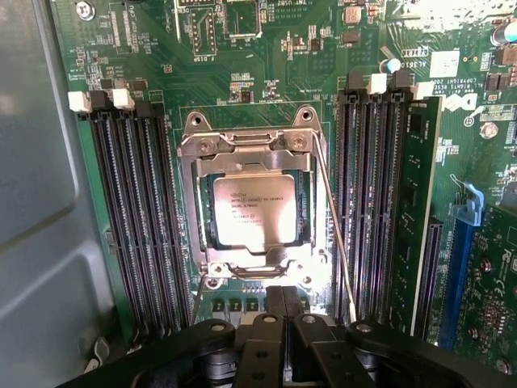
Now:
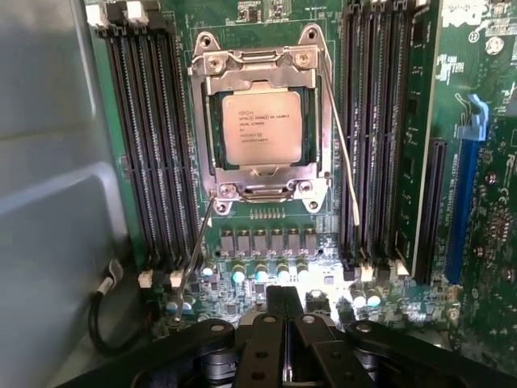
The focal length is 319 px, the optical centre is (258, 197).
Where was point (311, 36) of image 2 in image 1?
[306, 118]
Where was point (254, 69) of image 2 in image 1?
[247, 151]
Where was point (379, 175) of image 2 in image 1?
[374, 251]
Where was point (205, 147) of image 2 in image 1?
[195, 224]
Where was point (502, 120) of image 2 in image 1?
[498, 213]
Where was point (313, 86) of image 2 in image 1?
[307, 169]
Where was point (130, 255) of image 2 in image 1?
[117, 325]
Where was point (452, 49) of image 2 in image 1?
[448, 132]
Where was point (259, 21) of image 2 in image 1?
[252, 102]
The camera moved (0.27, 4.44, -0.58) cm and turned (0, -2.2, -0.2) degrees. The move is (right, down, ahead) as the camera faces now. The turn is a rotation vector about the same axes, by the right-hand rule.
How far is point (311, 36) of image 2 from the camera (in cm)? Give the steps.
Match in image 1: (306, 118)
Lens distortion: small
Corrected for the turn = (306, 118) rotated by (0, 2.2, 0.2) degrees = (319, 118)
Shift in y = 118 − 36 = 82 px
Pixels from centre = 118 − 197 = -79 px
Depth = (focal length × move down − pixels from centre × move ahead) / shift = (319 × 4.44 − (-79) × (-0.58)) / 82 = (1416.36 − 45.82) / 82 = 1370.54 / 82 = 16.7 cm
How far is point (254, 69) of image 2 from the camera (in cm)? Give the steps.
Match in image 1: (247, 151)
Lens distortion: small
Corrected for the turn = (247, 151) rotated by (0, 2.2, 0.2) degrees = (259, 151)
Shift in y = 151 − 69 = 82 px
Pixels from centre = 151 − 197 = -46 px
Depth = (focal length × move down − pixels from centre × move ahead) / shift = (319 × 4.44 − (-46) × (-0.58)) / 82 = (1416.36 − 26.68) / 82 = 1389.68 / 82 = 16.9 cm
